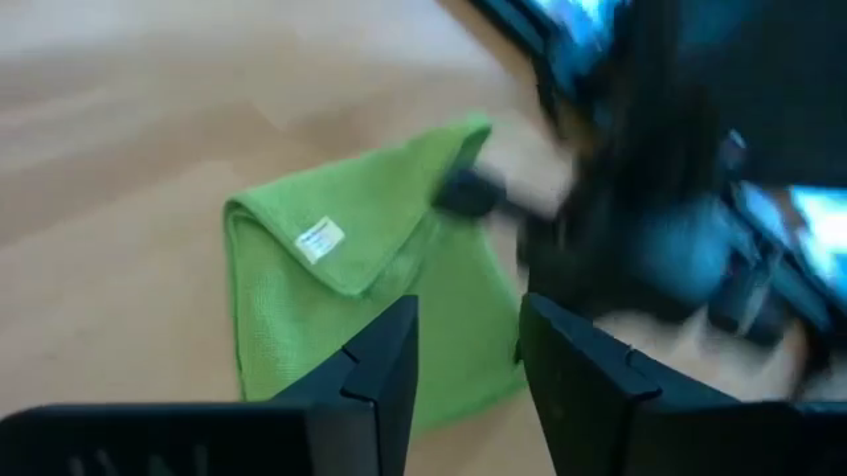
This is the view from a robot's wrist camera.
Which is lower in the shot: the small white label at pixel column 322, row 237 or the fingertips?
the fingertips
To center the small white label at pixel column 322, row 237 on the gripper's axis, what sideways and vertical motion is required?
8.7cm to the left, 4.8cm down
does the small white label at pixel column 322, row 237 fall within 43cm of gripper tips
yes
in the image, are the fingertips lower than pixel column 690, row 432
no
